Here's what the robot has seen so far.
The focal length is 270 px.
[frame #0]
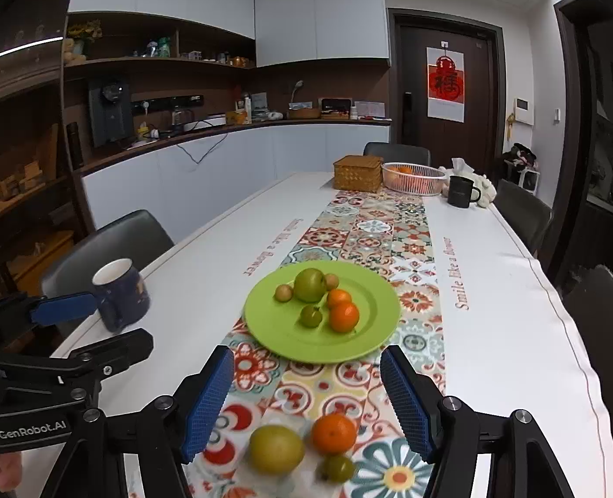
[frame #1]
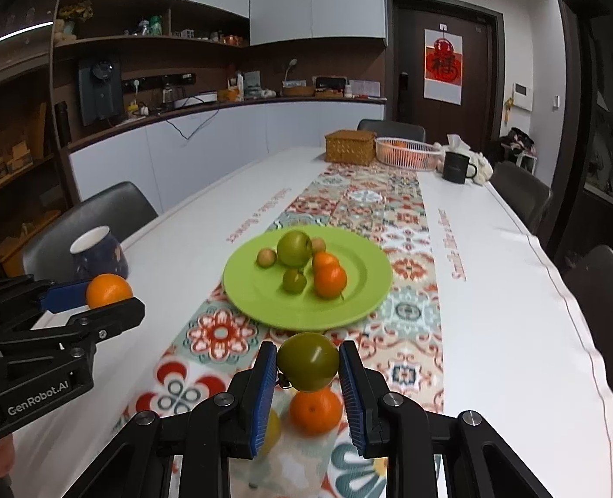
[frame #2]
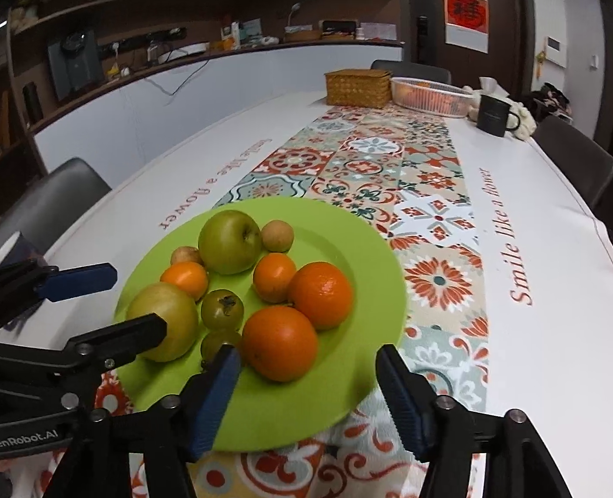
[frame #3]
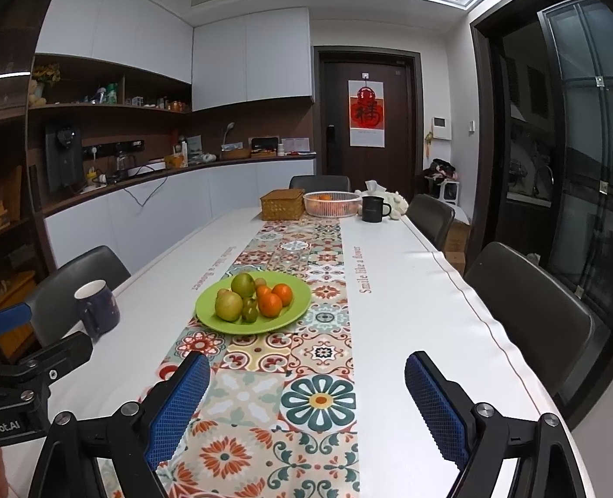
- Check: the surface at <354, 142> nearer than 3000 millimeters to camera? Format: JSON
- {"value": true}
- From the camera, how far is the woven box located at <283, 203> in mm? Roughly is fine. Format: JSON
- {"value_mm": 1078}
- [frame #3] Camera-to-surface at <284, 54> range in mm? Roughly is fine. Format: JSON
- {"value_mm": 1733}
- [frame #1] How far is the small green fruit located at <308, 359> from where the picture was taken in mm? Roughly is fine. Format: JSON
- {"value_mm": 104}
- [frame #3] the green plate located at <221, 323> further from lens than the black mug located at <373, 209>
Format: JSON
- {"value": false}
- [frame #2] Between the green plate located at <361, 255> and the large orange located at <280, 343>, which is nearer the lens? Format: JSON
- {"value": "large orange"}
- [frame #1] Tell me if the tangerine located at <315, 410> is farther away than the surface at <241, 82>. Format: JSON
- {"value": false}
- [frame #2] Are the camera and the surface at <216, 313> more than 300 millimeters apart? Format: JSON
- {"value": false}
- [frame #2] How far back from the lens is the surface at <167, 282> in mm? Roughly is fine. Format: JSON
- {"value_mm": 152}
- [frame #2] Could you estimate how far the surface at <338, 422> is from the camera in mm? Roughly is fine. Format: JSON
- {"value_mm": 125}
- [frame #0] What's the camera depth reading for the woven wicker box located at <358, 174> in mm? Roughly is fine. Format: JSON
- {"value_mm": 903}
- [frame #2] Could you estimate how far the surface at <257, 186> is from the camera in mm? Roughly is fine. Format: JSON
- {"value_mm": 329}
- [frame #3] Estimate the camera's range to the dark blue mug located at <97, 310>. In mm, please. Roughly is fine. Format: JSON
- {"value_mm": 385}
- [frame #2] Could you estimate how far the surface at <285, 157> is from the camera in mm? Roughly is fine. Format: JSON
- {"value_mm": 391}
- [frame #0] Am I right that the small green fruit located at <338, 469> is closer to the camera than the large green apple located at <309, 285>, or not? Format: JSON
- {"value": true}
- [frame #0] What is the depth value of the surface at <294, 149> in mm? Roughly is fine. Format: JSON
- {"value_mm": 2020}
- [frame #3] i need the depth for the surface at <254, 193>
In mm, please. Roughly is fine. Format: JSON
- {"value_mm": 2162}
